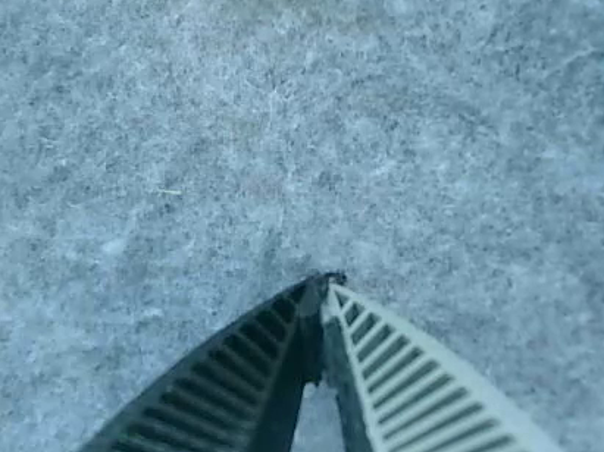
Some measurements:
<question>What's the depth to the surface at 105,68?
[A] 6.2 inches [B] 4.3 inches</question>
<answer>[A]</answer>
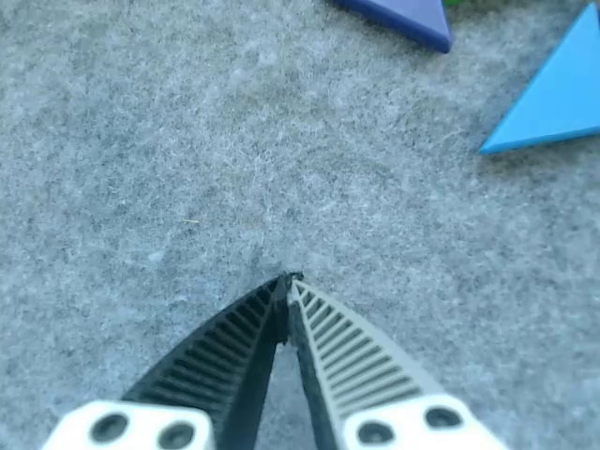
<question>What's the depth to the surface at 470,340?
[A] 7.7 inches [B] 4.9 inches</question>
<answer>[B]</answer>
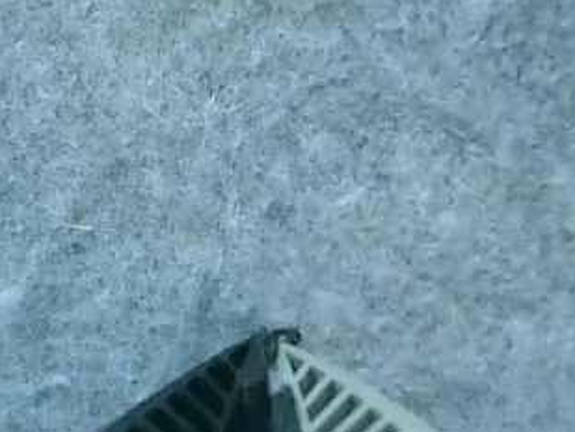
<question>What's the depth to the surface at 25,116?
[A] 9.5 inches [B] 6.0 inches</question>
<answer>[B]</answer>
